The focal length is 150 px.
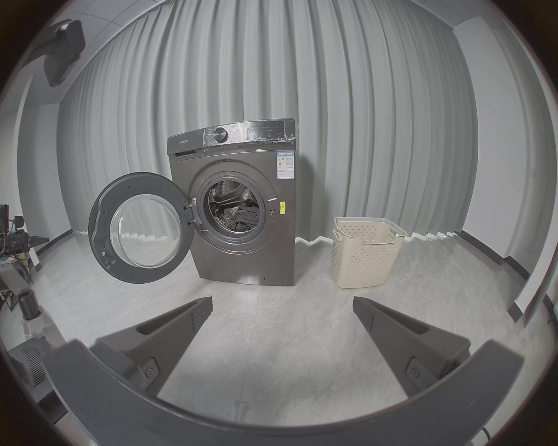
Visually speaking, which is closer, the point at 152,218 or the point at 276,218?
the point at 276,218

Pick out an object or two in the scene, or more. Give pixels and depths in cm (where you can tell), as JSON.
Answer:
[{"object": "machine", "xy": [243, 202]}, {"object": "basket", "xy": [366, 251], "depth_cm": 68.0}]

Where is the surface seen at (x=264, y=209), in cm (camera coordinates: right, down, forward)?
(-6.1, -6.0, 65.6)

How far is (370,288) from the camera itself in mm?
768

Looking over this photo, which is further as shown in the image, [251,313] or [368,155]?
[368,155]

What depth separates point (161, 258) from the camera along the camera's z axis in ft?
1.836

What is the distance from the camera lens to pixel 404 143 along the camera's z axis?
2.997 feet

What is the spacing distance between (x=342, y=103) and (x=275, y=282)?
1288 millimetres

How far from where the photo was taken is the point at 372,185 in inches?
43.30

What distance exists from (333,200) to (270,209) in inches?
28.44

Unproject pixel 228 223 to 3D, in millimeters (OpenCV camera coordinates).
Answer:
(-272, 5, 794)

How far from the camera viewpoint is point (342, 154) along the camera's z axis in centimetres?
102.5

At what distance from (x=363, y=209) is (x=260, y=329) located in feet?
3.779

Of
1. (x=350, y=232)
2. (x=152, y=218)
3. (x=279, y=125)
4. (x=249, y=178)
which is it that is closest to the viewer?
(x=279, y=125)

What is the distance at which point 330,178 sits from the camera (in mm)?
1120

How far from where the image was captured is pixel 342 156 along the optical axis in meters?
1.029

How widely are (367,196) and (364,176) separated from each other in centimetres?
17.7

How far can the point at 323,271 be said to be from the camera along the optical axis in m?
0.951
